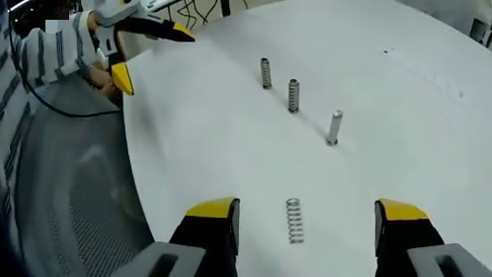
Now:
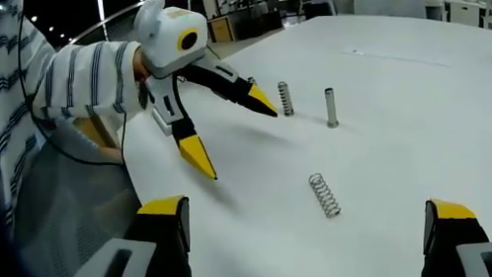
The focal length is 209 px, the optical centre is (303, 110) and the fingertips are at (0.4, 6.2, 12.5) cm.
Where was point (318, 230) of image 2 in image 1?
[278, 251]
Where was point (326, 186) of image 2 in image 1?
[299, 211]
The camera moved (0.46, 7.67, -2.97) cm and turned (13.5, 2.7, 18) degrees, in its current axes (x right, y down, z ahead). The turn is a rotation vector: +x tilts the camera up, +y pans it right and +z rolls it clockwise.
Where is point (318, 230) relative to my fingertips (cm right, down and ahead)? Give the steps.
Same point in image 1: (278, 251)
Lens distortion: too large to triangulate
Depth ≈ 17.6 cm
Right of the camera ≈ 1.5 cm
Down from the camera ≈ 11.4 cm
Offset = (right, down, depth) - fingertips = (1.5, 11.4, 17.6) - (0.4, 6.2, 12.5) = (1.1, 5.2, 5.1) cm
Is that point where the fingertips would close? no
